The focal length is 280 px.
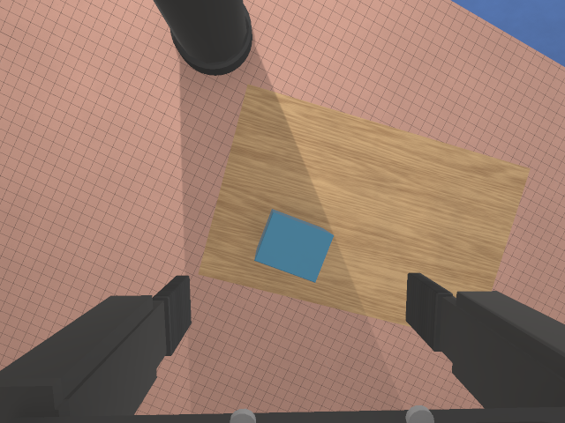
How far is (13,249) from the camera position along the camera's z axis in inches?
13.05

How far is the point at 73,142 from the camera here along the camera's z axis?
327 mm

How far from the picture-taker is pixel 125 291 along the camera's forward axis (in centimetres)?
34.2

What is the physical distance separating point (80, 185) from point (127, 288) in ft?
0.44

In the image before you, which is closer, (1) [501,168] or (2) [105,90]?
(2) [105,90]

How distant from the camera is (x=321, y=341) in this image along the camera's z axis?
36.0 cm

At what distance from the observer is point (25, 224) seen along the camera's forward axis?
0.33m

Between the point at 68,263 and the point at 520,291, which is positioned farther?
the point at 520,291

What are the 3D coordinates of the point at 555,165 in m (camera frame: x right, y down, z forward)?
(0.354, -0.060, 0.361)

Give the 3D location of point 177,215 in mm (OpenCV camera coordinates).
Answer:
(-127, 5, 339)

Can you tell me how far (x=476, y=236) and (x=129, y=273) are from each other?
44.1cm

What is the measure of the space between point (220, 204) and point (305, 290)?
0.15m

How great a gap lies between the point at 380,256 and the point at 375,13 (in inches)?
11.67

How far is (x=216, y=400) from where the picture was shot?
35.8 centimetres

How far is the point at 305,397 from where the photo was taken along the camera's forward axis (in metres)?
0.36

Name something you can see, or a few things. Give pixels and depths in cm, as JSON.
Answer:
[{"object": "box", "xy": [293, 246], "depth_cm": 28.6}]

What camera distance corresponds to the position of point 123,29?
32.2 cm
